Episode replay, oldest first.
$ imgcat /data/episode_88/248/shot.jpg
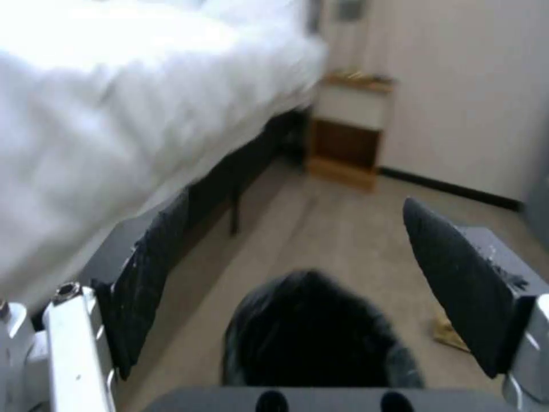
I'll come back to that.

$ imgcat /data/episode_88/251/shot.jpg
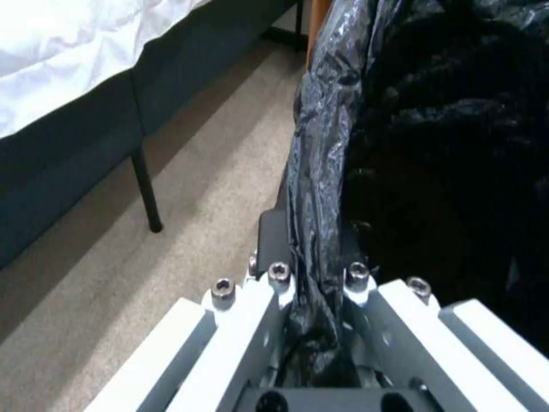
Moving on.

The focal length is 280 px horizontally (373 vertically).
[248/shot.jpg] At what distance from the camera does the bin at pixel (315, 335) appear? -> 1.6 feet
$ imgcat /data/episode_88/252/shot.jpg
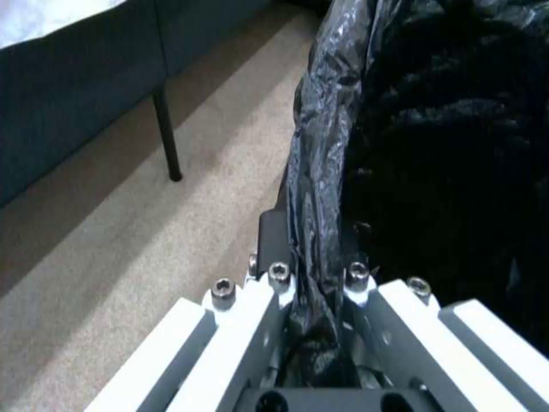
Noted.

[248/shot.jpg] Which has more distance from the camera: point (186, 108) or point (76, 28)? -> Point (186, 108)
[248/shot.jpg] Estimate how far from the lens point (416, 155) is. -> 5.8 feet
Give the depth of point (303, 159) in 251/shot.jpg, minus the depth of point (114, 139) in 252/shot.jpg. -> -2.0 feet
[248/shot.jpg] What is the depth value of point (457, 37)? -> 5.1 feet
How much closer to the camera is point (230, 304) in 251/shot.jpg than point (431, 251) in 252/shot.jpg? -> 0.5 feet
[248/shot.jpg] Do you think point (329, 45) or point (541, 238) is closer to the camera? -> Point (541, 238)
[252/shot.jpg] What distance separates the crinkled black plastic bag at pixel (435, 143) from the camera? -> 0.6 feet
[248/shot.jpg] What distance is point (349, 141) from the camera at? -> 5.9 feet
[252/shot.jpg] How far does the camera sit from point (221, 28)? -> 2.1 feet
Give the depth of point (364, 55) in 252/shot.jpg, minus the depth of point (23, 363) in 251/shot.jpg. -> -1.2 feet
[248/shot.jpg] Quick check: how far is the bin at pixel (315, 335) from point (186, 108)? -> 1.4 feet
